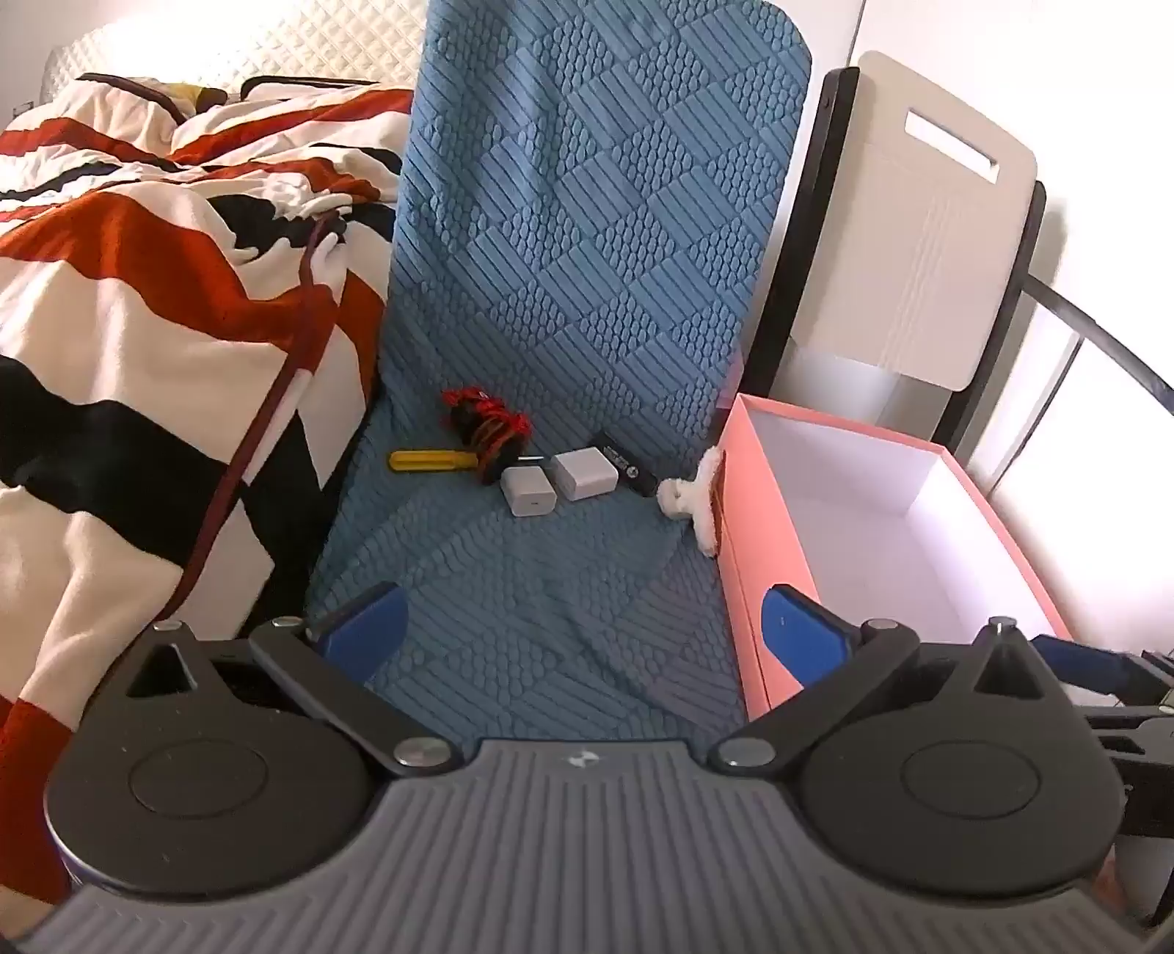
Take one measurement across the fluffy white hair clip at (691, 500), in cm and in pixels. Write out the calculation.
Physical size ≈ 5.6 cm
Opposite edges: (658, 499), (712, 502)
Apparent size = √((712 − 658)² + (502 − 499)²) = 54 px
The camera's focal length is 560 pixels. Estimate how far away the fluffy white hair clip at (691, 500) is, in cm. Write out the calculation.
Depth = focal length × physical size ÷ apparent size = 560 × 5.6 ÷ 54 = 58.1 cm
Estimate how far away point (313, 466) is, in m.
0.43
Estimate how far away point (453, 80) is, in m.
0.44
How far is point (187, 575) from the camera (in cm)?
24.4
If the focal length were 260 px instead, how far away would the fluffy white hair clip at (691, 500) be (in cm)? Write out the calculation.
Depth = focal length × physical size ÷ apparent size = 260 × 5.6 ÷ 54 = 27.0 cm
